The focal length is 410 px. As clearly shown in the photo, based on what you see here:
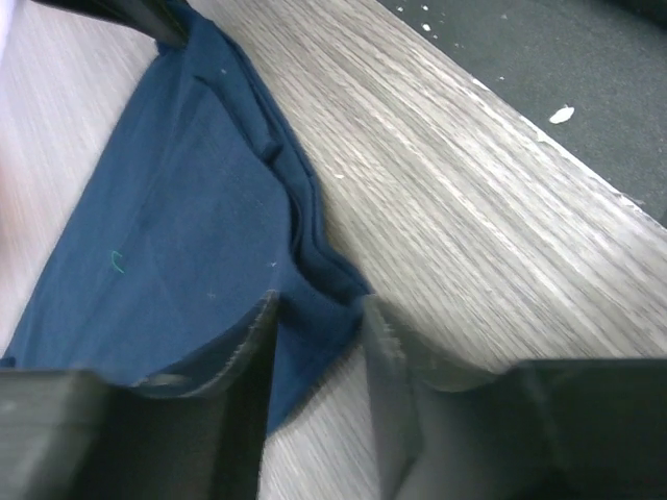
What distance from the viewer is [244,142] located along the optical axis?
0.625ft

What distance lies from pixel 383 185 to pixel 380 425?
8.4cm

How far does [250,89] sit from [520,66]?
0.395 feet

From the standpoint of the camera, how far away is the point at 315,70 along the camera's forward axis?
0.581 feet

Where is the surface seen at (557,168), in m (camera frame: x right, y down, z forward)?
(0.064, -0.024, 0.118)

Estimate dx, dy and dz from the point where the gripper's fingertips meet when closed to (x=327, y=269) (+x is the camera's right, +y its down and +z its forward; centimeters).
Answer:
(0.1, -1.2, 0.9)

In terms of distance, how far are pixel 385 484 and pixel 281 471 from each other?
0.305 ft

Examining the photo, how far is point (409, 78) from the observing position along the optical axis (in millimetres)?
149

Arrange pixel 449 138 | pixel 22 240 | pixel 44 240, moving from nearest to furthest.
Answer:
1. pixel 449 138
2. pixel 44 240
3. pixel 22 240

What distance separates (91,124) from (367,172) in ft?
0.902

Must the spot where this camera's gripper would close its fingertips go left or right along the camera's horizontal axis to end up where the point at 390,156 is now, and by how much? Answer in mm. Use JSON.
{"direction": "right", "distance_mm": 24}

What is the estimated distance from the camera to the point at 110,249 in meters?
0.268

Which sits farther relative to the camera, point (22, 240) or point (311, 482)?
point (22, 240)

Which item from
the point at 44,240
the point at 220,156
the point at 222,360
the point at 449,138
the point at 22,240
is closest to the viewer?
the point at 222,360

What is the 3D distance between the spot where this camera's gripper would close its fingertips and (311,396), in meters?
0.048

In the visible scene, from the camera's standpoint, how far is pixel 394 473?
3.47 inches

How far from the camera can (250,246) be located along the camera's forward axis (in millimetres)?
185

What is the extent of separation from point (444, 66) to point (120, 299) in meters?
0.227

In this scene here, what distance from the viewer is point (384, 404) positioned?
0.101 metres

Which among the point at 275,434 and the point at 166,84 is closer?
the point at 275,434

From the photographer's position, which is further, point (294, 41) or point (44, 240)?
point (44, 240)

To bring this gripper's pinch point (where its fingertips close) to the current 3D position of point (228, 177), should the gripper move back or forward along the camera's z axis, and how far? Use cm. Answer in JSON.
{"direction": "forward", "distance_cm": 4.7}

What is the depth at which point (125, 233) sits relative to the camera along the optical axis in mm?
257

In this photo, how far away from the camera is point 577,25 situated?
0.117 metres

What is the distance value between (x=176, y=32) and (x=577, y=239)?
21.6cm

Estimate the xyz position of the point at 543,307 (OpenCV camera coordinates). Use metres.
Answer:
(0.061, 0.016, 0.118)

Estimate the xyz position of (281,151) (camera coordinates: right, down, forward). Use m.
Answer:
(-0.023, -0.045, 0.182)
